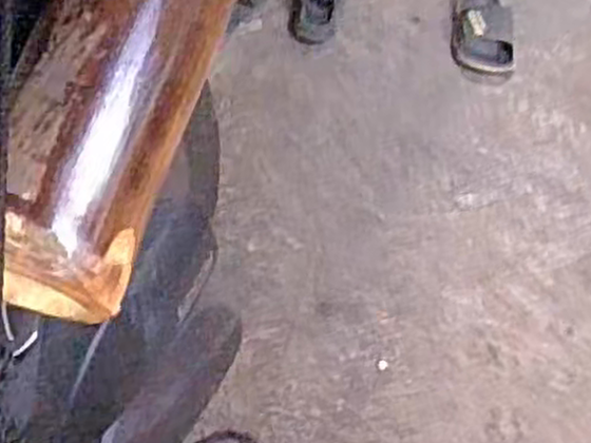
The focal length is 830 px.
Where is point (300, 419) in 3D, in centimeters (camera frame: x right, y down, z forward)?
(0.6, 23.9, 100.1)

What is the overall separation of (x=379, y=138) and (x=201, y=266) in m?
0.787

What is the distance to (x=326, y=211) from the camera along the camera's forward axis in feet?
4.082

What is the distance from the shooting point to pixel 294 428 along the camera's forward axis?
0.991 metres

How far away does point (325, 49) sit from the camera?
1.523 m

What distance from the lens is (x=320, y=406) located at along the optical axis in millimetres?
1014

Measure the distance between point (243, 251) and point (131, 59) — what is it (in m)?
0.851

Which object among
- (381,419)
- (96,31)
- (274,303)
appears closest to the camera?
(96,31)

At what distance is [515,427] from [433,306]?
20.7cm

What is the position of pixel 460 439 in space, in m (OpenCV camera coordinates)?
(0.197, 0.259, 0.983)

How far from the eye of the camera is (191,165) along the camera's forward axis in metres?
0.609

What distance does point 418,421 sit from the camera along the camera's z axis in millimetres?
1004

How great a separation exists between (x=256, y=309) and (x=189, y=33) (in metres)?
0.759

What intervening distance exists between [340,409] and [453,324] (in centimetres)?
20.6

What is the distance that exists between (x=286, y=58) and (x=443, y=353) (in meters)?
0.653

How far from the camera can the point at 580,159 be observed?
1311 millimetres

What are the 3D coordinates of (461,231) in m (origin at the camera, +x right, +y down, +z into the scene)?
(0.247, 0.015, 1.229)

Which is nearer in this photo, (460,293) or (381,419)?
(381,419)

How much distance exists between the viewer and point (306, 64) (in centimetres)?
148.8

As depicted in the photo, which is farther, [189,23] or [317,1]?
[317,1]

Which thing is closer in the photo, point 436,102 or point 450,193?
point 450,193

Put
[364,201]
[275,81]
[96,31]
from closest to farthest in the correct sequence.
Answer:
1. [96,31]
2. [364,201]
3. [275,81]

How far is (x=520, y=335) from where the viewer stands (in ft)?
3.581
